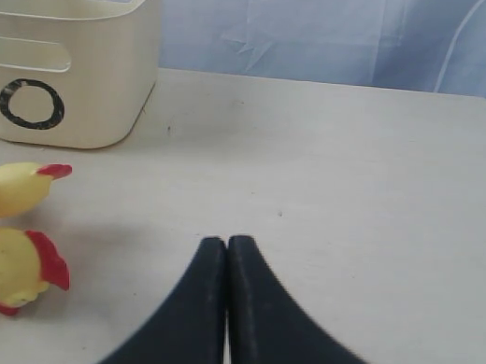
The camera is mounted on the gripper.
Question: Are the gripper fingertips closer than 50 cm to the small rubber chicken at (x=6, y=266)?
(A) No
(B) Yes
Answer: B

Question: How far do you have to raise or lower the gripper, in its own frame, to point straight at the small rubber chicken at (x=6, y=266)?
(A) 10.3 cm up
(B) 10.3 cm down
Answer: B

